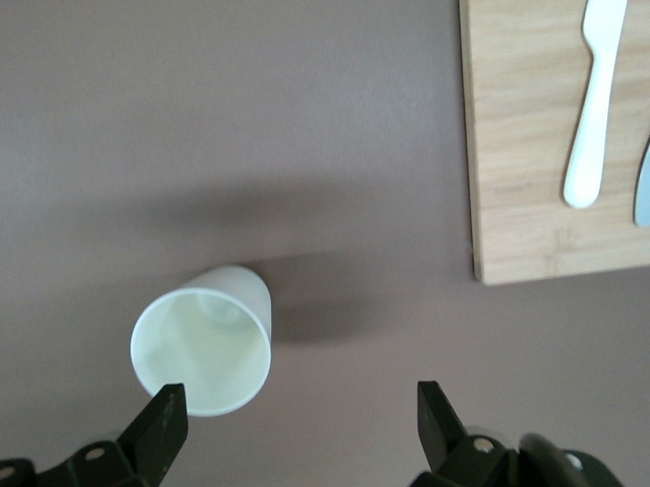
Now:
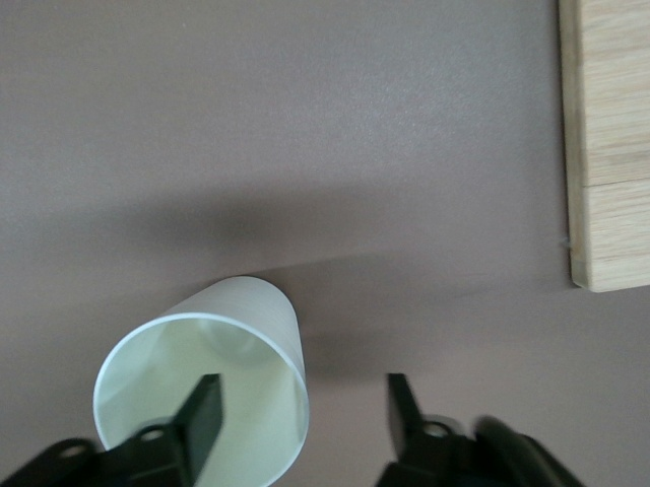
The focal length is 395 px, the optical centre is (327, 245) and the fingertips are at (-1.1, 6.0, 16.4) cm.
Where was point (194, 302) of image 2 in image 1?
[195, 284]
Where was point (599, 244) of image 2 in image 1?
[489, 250]
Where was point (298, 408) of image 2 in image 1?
[265, 362]
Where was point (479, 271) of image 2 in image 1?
[408, 266]
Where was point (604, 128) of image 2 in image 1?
[491, 169]
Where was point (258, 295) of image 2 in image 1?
[243, 280]
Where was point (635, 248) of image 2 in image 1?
[514, 253]
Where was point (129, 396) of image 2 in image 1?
[155, 352]
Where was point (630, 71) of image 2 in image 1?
[508, 130]
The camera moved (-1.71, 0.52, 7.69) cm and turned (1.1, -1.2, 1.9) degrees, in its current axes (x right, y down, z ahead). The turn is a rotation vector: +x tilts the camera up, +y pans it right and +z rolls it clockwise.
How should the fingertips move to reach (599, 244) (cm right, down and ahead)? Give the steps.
Same point in image 1: (489, 250)
Lens distortion: small
Corrected for the turn = (489, 250) rotated by (-1.1, 1.2, -1.9) degrees = (499, 252)
Parallax in x = 499 − 599 = -100 px
Pixels from centre = 499 − 327 = 172 px
Depth = (focal length × move right − pixels from centre × move ahead) / parallax = (395 × (-1.71) − 172 × 7.69) / (-100) = (-675.45 − 1322.68) / (-100) = -1998.13 / (-100) = 20.0 cm
Right of the camera ≈ 14.0 cm
Down from the camera ≈ -0.1 cm
From the fingertips = (right, down, depth) − fingertips = (14.0, -0.1, 20.0) − (-1.1, 6.0, 16.4) = (15.1, -6.1, 3.6) cm
Between the fingers? no
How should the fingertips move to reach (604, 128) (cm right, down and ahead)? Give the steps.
Same point in image 1: (491, 169)
Lens distortion: small
Corrected for the turn = (491, 169) rotated by (-1.1, 1.2, -1.9) degrees = (498, 171)
Parallax in x = 498 − 604 = -106 px
Pixels from centre = 498 − 327 = 171 px
Depth = (focal length × move right − pixels from centre × move ahead) / parallax = (395 × (-1.71) − 171 × 7.69) / (-106) = (-675.45 − 1314.99) / (-106) = -1990.44 / (-106) = 18.8 cm
Right of the camera ≈ 13.4 cm
Down from the camera ≈ -5.6 cm
From the fingertips = (right, down, depth) − fingertips = (13.4, -5.6, 18.8) − (-1.1, 6.0, 16.4) = (14.5, -11.6, 2.4) cm
Between the fingers? no
